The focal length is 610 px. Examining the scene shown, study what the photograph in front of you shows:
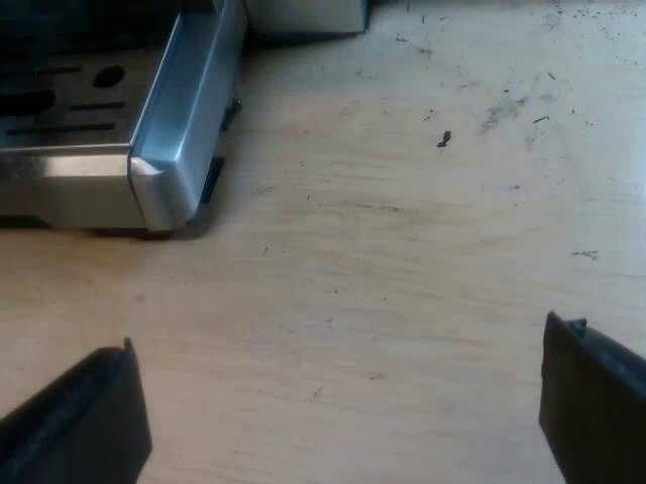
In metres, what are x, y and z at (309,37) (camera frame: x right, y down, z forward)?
(-0.016, -0.152, 0.436)

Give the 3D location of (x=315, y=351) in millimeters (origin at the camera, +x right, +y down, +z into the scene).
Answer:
(-8, 49, 307)

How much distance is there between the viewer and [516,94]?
1.249 ft

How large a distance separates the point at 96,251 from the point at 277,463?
17.3 centimetres

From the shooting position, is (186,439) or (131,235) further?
(131,235)

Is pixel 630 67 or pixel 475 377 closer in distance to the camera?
pixel 475 377

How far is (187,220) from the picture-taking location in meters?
0.34

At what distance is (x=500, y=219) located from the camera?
1.091ft

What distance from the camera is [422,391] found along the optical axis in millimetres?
287

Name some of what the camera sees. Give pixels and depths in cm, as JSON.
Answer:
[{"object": "table", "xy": [485, 111], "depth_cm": 37.7}, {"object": "drip tray", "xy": [167, 166], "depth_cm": 32.1}]

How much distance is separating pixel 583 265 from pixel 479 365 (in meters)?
0.08

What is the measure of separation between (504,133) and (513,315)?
0.12 m

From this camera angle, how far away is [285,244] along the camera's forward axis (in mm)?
347

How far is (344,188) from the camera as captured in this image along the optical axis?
0.36m

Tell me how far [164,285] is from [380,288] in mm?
121

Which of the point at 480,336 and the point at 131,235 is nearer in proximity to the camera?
the point at 480,336

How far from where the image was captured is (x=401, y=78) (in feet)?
1.33

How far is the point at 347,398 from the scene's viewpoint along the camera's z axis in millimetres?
291
